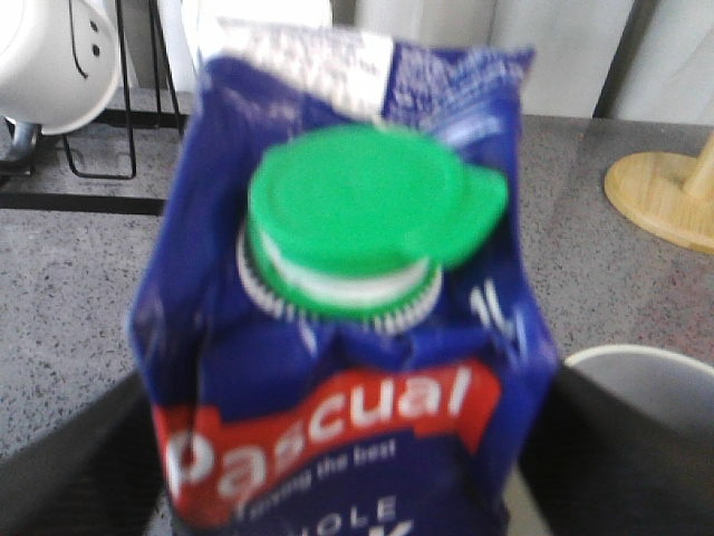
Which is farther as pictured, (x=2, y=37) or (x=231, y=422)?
(x=2, y=37)

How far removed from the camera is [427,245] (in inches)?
2.67

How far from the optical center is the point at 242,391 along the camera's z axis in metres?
0.07

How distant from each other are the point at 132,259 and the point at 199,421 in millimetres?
305

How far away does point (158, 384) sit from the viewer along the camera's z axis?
6.6 centimetres

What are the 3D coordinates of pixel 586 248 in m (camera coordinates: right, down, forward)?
(0.164, 0.004, 0.396)

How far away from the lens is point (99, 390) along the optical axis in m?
0.27

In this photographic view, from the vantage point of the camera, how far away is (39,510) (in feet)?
0.20

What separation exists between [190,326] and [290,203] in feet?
0.07

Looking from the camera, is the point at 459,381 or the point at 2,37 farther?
the point at 2,37

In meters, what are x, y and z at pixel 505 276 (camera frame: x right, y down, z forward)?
(0.020, 0.004, 0.073)

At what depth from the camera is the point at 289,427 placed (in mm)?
70

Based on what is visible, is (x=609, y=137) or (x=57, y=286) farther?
(x=609, y=137)

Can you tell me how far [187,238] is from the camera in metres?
0.07

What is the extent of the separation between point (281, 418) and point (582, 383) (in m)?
0.05

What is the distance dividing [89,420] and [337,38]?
0.233ft

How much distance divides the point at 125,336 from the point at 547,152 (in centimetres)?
39.0

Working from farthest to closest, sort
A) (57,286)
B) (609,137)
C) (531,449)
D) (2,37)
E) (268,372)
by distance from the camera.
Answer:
(609,137) → (57,286) → (2,37) → (531,449) → (268,372)

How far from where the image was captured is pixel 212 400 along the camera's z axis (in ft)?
0.22

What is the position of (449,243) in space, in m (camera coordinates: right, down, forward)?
(0.011, 0.000, 0.068)

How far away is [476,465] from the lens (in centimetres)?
8.0

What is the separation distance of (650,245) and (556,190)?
87 millimetres

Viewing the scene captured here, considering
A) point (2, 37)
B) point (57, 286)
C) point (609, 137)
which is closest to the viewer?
point (2, 37)
